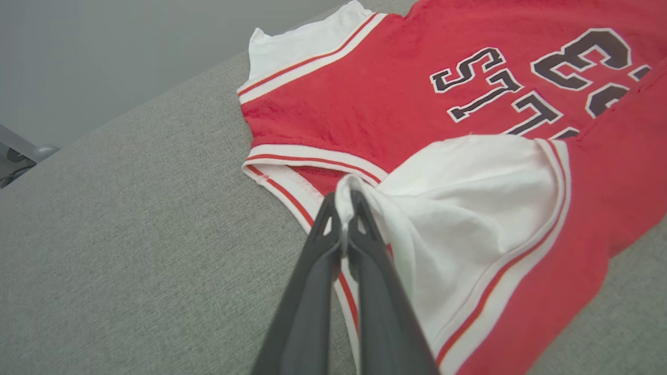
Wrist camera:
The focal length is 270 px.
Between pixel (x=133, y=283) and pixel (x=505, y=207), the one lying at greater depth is pixel (x=133, y=283).
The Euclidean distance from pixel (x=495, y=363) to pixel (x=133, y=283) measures 8.4 inches.
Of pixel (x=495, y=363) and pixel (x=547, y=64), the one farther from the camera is pixel (x=547, y=64).
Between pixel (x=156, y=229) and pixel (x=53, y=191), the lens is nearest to pixel (x=156, y=229).
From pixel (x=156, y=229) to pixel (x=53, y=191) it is 5.5 inches.
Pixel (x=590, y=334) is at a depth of 5.1 inches.
